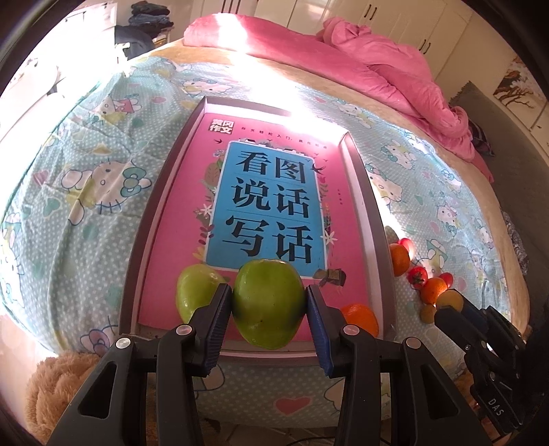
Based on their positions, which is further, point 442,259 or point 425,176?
point 425,176

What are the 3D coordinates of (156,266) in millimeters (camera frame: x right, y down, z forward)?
(-94, 26, 157)

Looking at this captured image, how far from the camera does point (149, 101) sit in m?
0.252

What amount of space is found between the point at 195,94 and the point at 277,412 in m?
0.446

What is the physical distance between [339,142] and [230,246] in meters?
0.239

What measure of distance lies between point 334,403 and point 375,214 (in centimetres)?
20.5

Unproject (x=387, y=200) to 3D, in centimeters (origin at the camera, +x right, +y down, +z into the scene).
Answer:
(18.3, -5.4, 29.0)

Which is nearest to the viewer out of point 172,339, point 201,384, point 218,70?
point 172,339

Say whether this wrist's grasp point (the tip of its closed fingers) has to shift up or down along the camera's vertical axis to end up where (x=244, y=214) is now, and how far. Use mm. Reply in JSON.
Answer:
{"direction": "up", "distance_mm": 55}

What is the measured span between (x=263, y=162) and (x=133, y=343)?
0.743 ft

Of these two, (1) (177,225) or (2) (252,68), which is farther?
(2) (252,68)

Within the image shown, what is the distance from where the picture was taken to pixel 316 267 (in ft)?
0.640

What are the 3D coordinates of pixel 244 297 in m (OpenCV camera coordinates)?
(-0.013, 0.032, 0.106)

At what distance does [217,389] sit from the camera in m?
0.135

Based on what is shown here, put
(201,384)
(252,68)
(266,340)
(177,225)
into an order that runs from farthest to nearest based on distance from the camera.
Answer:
(252,68) > (177,225) > (201,384) > (266,340)

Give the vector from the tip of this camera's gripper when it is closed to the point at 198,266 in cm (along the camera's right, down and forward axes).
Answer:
(-4.9, -1.3, 0.9)

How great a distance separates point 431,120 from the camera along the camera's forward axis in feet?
1.696

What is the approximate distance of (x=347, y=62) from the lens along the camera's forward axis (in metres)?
0.532

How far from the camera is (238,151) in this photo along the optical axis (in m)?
0.241

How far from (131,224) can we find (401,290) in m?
0.307

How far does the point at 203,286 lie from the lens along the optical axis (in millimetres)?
127

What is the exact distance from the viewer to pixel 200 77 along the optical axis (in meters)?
0.331

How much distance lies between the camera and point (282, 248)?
195 mm

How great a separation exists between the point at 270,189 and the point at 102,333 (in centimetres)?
21.5

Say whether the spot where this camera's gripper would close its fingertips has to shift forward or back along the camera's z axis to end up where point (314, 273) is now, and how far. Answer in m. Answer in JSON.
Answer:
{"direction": "forward", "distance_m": 0.061}

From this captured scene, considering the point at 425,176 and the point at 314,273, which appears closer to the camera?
the point at 314,273

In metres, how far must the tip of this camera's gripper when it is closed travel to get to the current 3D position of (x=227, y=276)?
0.054
